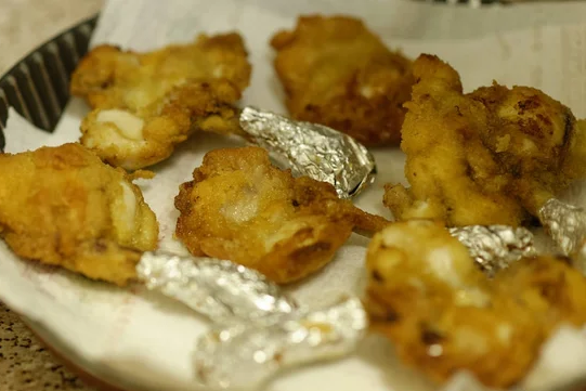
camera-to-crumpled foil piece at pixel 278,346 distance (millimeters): 288
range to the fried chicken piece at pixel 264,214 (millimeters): 346
